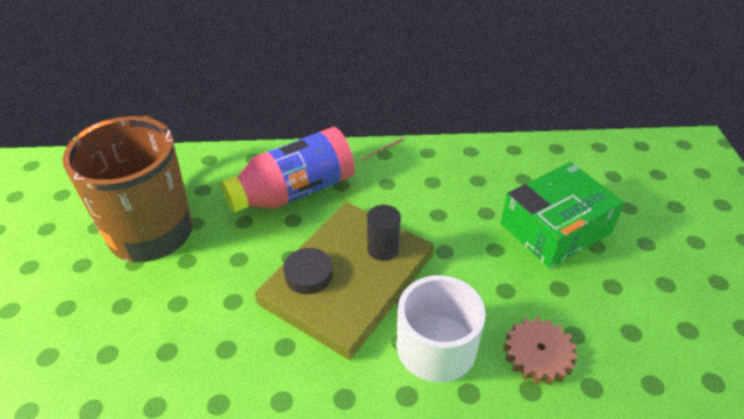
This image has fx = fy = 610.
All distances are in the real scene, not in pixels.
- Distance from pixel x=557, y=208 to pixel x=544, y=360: 13.3 centimeters
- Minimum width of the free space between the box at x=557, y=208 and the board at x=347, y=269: 7.4 centimeters
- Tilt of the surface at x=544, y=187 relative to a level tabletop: 0 deg
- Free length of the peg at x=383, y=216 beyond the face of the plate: 3.9 centimeters
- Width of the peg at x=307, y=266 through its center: 3.9 centimeters
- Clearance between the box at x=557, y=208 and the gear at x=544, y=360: 5.9 centimeters
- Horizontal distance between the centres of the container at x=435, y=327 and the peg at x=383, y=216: 9.4 centimeters
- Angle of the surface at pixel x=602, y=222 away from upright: 0 deg
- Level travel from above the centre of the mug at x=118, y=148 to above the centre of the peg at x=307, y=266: 16.3 centimeters
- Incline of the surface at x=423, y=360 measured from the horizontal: 90 deg
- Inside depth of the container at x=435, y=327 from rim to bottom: 4.4 centimeters
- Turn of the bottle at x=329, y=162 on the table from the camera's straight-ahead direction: 58 deg
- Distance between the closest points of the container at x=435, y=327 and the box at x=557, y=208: 9.6 centimeters
